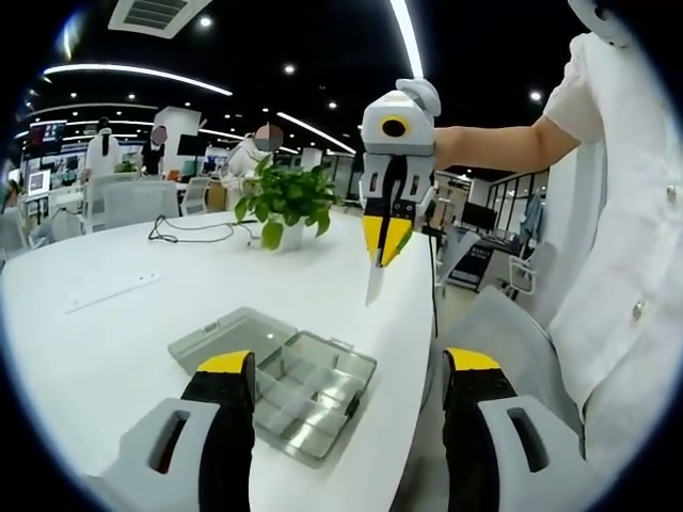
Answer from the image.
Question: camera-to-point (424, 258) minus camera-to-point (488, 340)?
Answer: Estimated 74.8 cm.

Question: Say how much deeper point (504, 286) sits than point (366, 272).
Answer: By about 156.5 cm.

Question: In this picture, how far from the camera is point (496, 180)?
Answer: 487.5 cm.

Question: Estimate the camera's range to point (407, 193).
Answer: I'd say 21.5 cm.

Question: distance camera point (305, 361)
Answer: Looks like 29.0 cm.

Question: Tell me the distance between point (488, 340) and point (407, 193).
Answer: roughly 23.2 cm

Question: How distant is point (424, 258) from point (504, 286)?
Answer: Looks like 206.2 cm.

